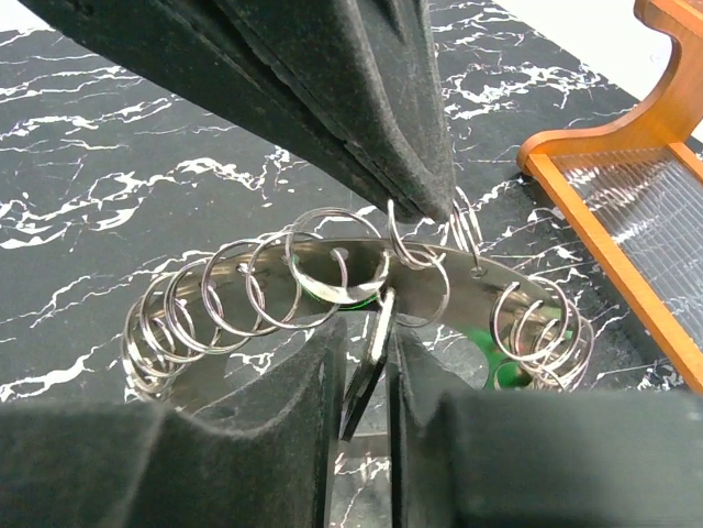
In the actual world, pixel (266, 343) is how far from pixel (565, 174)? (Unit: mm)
313 mm.
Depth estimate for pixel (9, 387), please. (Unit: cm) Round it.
26 cm.
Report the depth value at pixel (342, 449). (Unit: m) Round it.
0.25 m.
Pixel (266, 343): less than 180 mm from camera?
Nope.
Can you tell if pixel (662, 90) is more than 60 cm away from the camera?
Nope.
